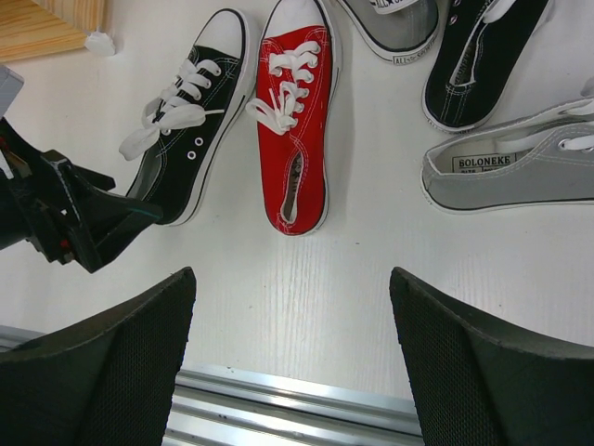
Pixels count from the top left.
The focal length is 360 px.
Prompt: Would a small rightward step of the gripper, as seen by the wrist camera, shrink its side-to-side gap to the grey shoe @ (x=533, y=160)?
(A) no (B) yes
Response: B

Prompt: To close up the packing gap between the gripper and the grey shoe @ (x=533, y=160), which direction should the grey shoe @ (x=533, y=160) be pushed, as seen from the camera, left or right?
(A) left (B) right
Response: A

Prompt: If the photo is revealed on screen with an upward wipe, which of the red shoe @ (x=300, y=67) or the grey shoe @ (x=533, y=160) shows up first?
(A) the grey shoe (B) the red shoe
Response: A

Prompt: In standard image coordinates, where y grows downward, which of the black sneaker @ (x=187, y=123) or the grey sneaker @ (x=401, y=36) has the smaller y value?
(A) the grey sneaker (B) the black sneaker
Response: A

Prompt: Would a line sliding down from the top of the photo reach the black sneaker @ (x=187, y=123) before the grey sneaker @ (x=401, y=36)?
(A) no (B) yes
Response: A

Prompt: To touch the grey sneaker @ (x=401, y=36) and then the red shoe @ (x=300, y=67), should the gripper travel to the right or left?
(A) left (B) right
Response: A

